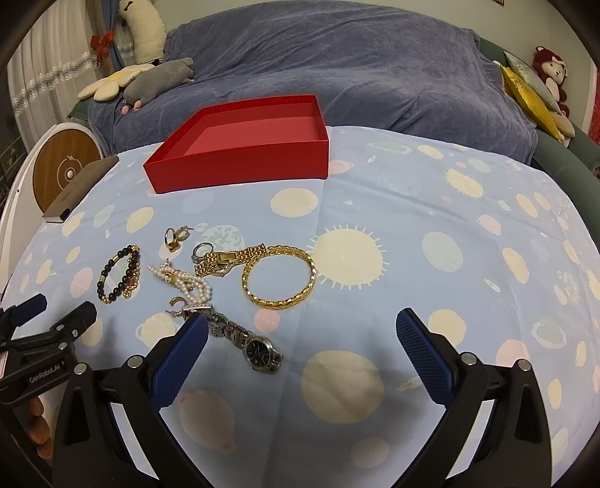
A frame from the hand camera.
<question>Locate the blue-covered sofa and estimate the distance from the camera (meters).</question>
<answer>(338, 67), 0.829 m</answer>
<question>At which pixel can you see the spotted blue cloth, and how far away, in meters?</question>
<answer>(431, 225), 0.212 m</answer>
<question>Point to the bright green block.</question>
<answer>can't see any bright green block</answer>
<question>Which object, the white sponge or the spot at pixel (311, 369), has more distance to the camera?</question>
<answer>not in the image</answer>
<question>Please tell me the depth of the silver watch as seen from the camera. (in meters)</question>
<answer>0.139 m</answer>
<question>Point to the empty red box.</question>
<answer>(240, 164)</answer>
